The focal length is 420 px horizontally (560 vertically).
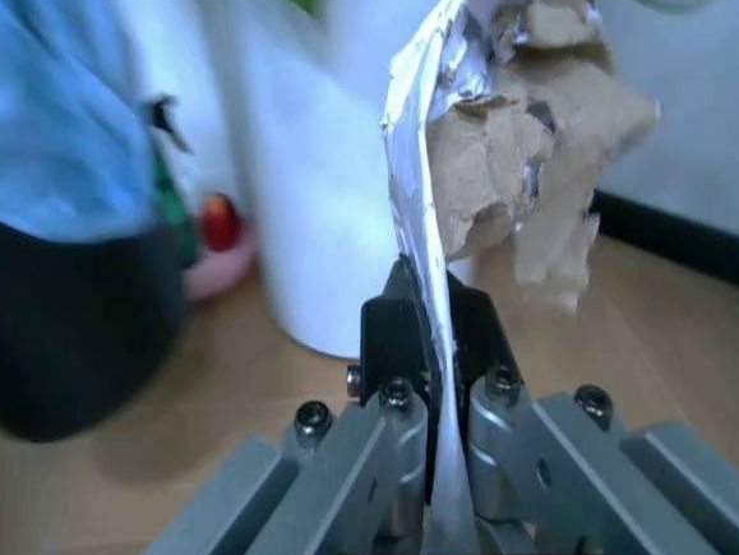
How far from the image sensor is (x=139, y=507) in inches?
17.72

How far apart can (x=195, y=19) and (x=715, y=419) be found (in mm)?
843

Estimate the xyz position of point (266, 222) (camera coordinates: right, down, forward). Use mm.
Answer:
(-137, -55, 552)

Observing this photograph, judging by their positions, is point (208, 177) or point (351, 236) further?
point (208, 177)

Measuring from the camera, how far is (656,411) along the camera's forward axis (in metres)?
0.484

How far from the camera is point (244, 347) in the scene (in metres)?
0.605

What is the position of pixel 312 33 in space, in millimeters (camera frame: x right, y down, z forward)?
(-54, -174, 392)

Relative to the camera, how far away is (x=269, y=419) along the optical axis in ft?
1.691

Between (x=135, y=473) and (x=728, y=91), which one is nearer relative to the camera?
(x=135, y=473)

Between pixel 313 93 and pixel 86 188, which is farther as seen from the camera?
pixel 313 93

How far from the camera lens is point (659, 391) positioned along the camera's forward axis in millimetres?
503

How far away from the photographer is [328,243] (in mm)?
501

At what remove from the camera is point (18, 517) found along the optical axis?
1.482 ft

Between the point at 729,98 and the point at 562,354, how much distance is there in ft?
1.229

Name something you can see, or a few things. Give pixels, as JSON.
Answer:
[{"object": "torn brown-and-silver wrapper scrap", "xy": [507, 162]}]

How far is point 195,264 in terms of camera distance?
740mm

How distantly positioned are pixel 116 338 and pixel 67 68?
0.500ft

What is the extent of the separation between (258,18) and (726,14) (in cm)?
62.7
